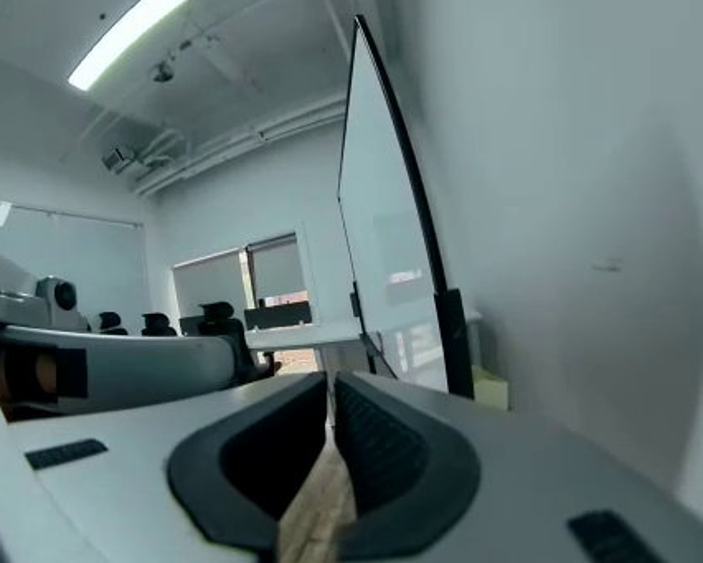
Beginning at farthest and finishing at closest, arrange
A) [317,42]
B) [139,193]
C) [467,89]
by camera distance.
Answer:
[139,193] → [317,42] → [467,89]

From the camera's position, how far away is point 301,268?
2.609 metres

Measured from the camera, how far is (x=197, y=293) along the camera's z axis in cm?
293.2

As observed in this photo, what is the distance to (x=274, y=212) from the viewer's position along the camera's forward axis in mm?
2545

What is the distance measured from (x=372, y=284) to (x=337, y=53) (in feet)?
8.607

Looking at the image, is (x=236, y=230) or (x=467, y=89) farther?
(x=236, y=230)

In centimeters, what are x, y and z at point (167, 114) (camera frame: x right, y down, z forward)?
(-225.8, -203.4, 217.9)

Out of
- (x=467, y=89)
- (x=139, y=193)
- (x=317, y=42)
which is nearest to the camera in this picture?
(x=467, y=89)

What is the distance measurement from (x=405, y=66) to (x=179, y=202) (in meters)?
3.217

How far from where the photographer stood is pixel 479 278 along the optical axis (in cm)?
175.1

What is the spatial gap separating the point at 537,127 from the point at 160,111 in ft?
11.813

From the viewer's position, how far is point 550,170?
68.1 centimetres

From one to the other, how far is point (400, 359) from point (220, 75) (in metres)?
3.106

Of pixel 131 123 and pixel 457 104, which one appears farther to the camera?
pixel 131 123

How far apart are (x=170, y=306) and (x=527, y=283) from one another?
12.496ft

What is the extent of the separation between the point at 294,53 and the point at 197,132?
1.556 metres

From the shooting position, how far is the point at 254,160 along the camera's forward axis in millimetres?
2510

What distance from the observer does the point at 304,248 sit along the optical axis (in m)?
2.476

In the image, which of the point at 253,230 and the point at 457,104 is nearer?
the point at 457,104

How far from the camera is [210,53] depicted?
1452 mm

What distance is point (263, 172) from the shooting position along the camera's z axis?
8.234 ft

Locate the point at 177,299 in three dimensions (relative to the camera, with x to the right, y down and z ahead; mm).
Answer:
(-2413, 304, 3004)

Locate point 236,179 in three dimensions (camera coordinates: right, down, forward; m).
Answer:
(-1.345, -1.196, 2.582)
